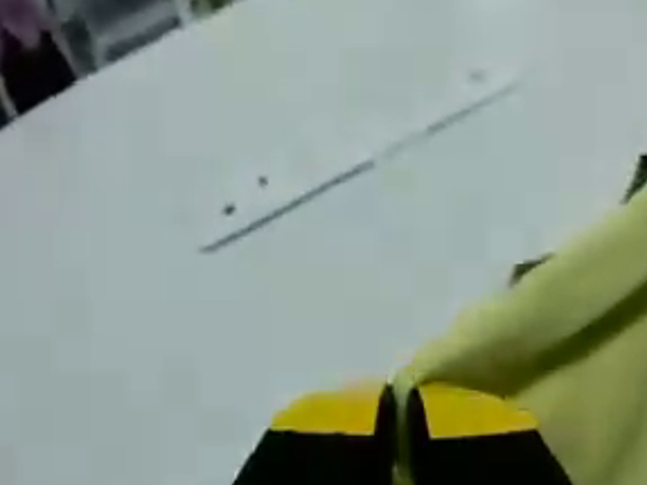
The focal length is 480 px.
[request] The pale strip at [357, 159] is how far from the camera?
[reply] 33.5 centimetres
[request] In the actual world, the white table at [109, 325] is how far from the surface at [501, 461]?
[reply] 27.4 centimetres
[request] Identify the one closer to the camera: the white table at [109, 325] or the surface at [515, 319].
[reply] the surface at [515, 319]
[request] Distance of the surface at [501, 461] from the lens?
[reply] 7.6 centimetres
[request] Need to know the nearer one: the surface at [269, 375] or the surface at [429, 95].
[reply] the surface at [269, 375]
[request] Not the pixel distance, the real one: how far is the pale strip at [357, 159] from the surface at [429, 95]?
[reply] 9.1 centimetres
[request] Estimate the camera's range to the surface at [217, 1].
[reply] 194.7 centimetres
